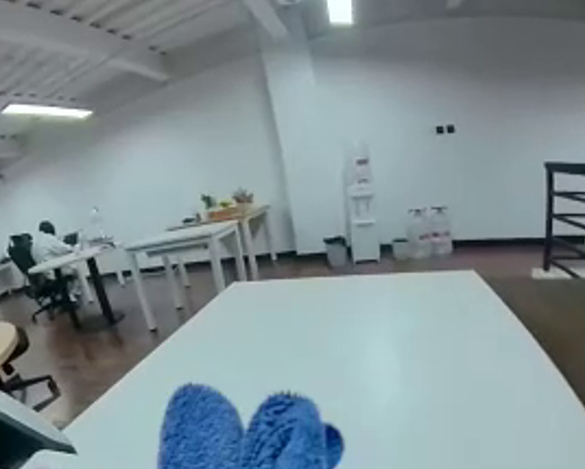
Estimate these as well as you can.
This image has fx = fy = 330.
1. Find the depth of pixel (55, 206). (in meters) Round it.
4.55 m
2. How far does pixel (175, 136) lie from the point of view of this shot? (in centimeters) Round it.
416 cm
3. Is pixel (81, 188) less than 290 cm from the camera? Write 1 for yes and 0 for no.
0
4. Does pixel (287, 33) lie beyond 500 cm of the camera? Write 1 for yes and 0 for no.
0
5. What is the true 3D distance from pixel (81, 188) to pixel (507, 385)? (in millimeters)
5430 mm
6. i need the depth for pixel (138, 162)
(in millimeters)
4278 mm
